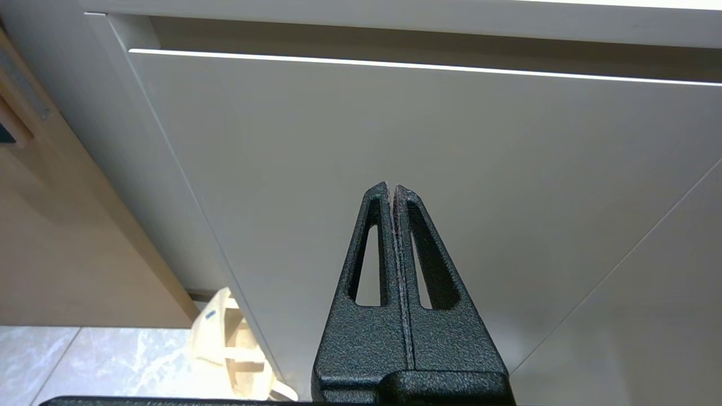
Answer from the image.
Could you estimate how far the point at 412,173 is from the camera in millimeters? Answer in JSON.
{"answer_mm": 223}

